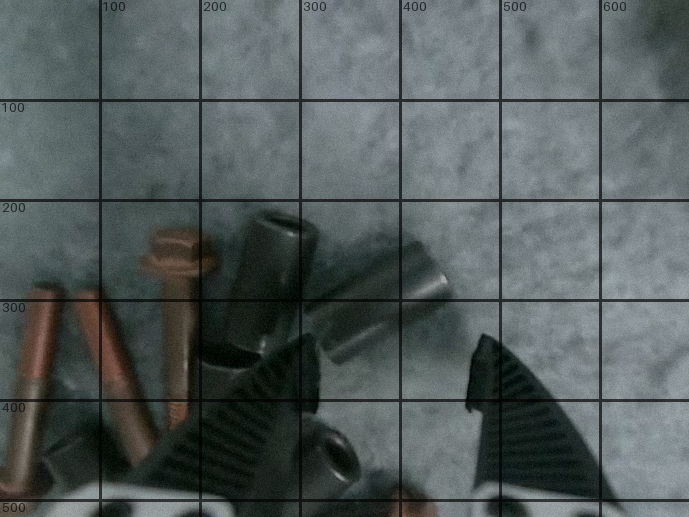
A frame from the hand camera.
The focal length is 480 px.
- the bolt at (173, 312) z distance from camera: 5 inches.
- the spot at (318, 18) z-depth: 5 inches.
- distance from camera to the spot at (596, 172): 5 inches.
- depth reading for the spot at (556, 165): 5 inches.
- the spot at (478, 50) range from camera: 4 inches.
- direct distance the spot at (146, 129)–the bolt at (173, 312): 2 inches.
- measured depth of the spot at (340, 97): 5 inches.
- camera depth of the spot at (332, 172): 5 inches.
